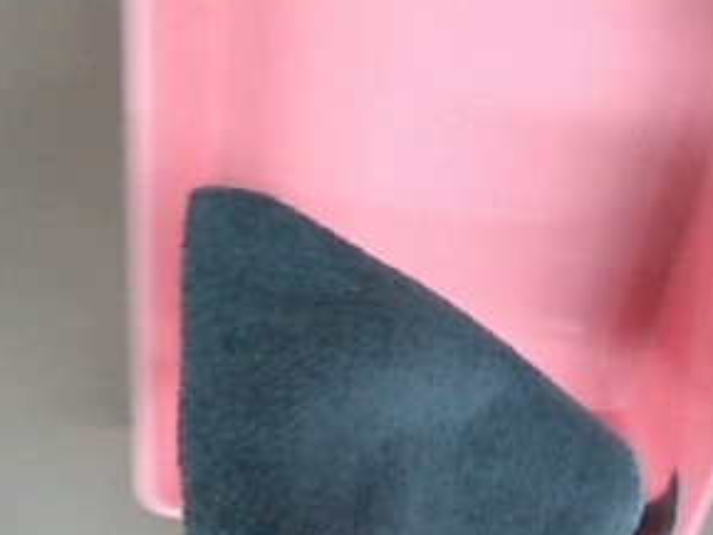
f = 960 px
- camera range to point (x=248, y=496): 7 in
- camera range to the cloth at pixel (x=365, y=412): 8 in
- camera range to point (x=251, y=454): 8 in
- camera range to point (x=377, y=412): 8 in
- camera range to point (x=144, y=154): 13 in
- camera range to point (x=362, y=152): 17 in
